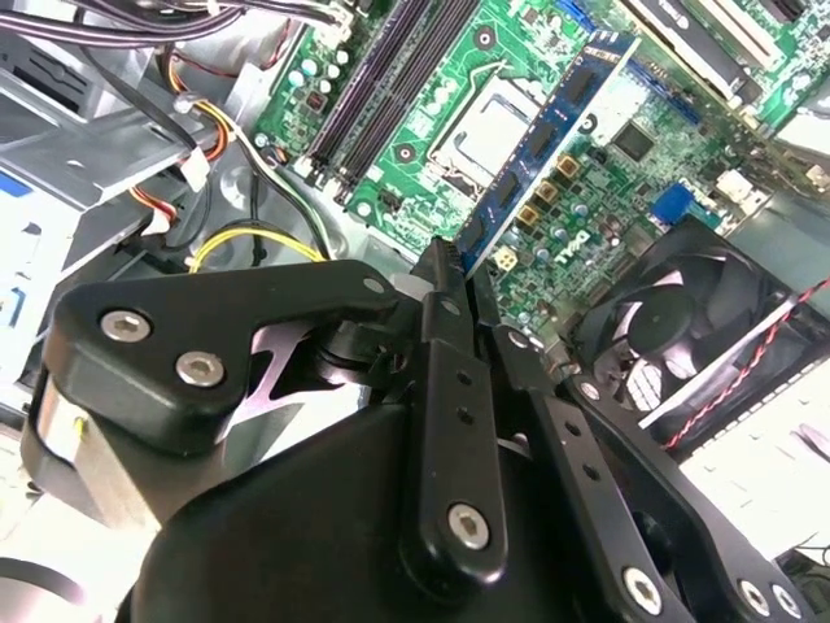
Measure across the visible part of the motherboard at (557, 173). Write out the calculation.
True size ≈ 26.5 cm
Endpoints: (297, 173), (804, 173)
Size in pixels = 804 - 297 = 507 px
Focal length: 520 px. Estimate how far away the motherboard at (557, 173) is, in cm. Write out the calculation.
Depth = focal length * true size / size in pixels = 520 * 26.5 / 507 = 27.2 cm
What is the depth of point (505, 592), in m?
0.066
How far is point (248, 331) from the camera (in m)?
0.084
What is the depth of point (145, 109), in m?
0.233
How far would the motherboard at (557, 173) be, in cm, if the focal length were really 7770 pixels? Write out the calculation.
Depth = focal length * true size / size in pixels = 7770 * 26.5 / 507 = 406.1 cm
